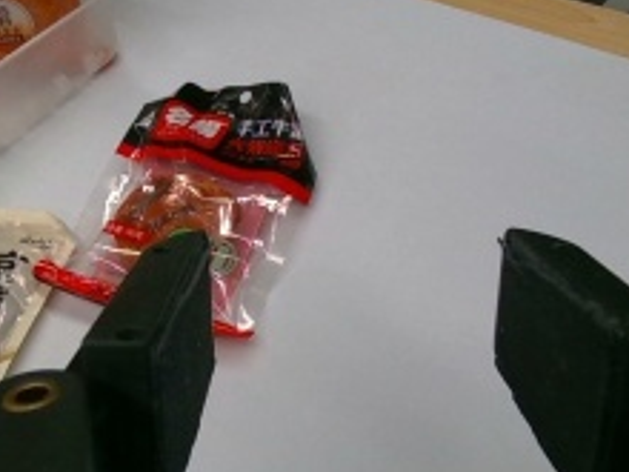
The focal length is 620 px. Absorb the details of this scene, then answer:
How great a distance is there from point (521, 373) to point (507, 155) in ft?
0.882

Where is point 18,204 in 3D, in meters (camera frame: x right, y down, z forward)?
(-0.169, -0.018, 0.352)

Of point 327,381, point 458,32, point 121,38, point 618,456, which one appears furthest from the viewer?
point 121,38

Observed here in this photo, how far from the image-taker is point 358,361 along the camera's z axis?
27.4cm

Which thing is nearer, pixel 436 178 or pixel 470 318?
pixel 470 318

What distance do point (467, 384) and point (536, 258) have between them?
0.625ft

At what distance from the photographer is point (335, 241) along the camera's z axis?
315 mm

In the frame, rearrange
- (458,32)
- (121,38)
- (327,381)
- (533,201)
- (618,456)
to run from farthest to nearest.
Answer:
(121,38) > (458,32) > (533,201) > (327,381) > (618,456)

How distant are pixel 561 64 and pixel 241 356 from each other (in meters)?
0.264

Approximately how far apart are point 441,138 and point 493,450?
0.176 metres

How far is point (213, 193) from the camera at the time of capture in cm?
31.5

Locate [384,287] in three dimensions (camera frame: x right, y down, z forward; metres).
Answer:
(0.033, 0.024, 0.296)

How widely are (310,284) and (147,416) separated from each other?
233 millimetres

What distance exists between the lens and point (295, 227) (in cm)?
32.3

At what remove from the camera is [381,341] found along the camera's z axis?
0.913 feet

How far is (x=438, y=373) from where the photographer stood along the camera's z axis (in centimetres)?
26.6

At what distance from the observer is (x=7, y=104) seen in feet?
1.199

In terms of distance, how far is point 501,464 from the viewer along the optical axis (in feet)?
0.791

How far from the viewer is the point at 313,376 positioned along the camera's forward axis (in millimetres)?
271

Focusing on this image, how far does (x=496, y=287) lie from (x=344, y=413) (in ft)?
0.304

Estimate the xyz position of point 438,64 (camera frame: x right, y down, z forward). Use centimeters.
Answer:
(7.8, -10.8, 39.1)

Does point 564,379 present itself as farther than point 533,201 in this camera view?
No

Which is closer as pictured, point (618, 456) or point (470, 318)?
point (618, 456)
